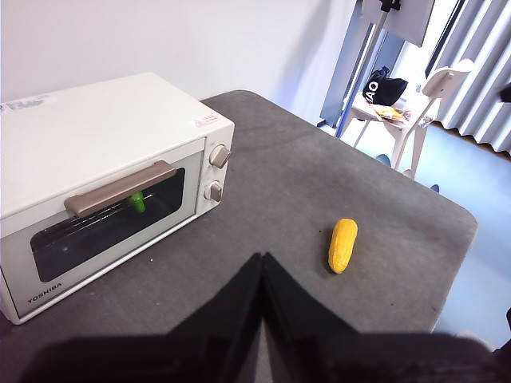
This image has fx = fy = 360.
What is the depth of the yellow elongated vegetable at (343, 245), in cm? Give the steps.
Actual size ≈ 4.6 cm
Opposite edges: (329, 242), (354, 249)
Size in the image = √((354 - 329)² + (249 - 242)²) = 26 px
Distance from the camera = focal length · actual size / size in the image = 360 · 4.6 / 26 = 63.7 cm
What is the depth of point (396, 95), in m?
2.195
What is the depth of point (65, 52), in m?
0.682
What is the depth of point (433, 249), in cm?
76.3
